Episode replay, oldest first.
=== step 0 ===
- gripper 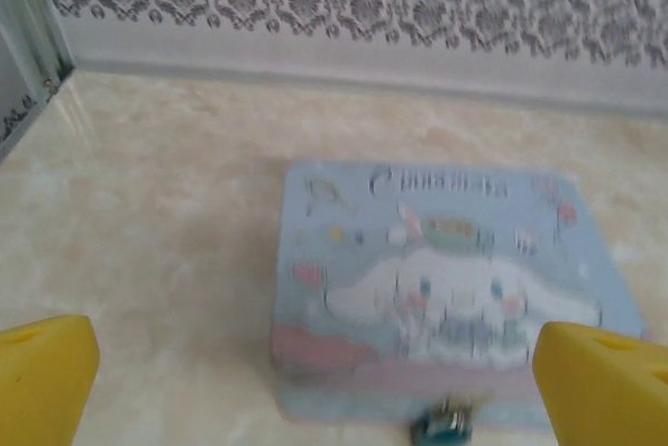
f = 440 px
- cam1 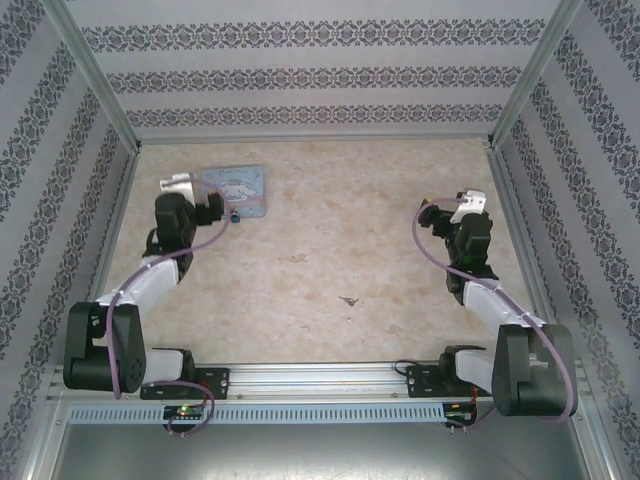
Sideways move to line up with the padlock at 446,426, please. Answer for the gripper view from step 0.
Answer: Around 0.066 m right.
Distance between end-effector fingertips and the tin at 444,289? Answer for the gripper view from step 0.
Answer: I'd put it at 0.133 m.
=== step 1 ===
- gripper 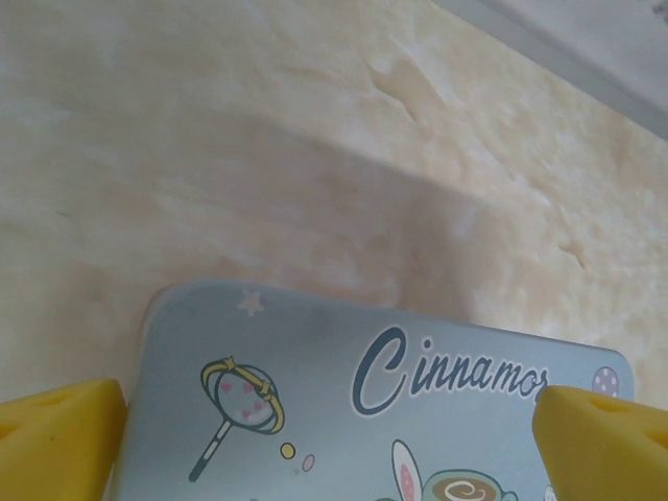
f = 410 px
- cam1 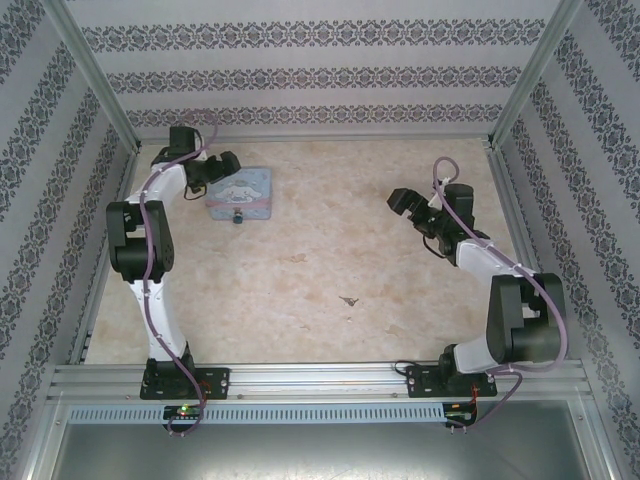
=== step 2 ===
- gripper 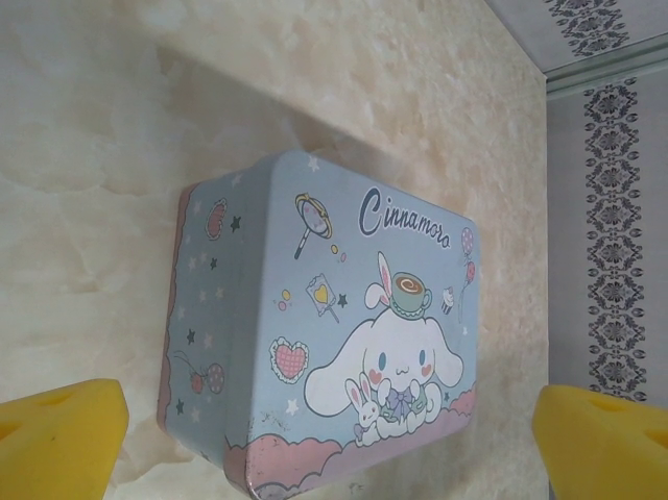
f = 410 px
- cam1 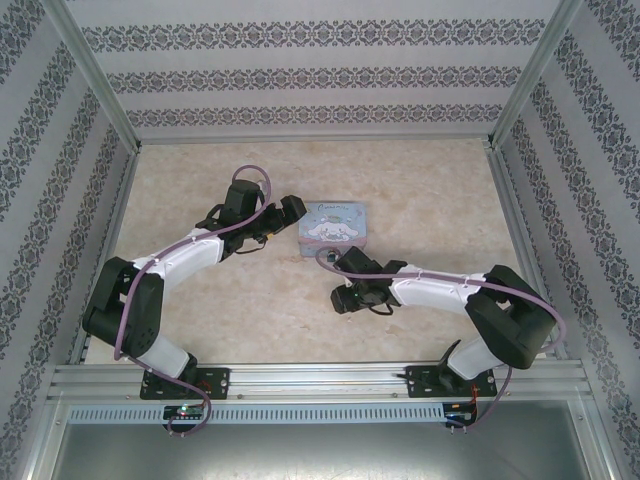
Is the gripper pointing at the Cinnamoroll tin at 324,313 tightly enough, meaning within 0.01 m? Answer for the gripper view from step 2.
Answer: No.
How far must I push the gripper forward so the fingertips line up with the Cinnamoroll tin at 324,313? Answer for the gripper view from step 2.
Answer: 0.066 m forward.
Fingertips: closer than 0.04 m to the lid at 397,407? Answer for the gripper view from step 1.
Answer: Yes.
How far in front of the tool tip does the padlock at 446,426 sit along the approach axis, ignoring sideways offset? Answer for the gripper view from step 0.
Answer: 0.075 m in the pointing direction.
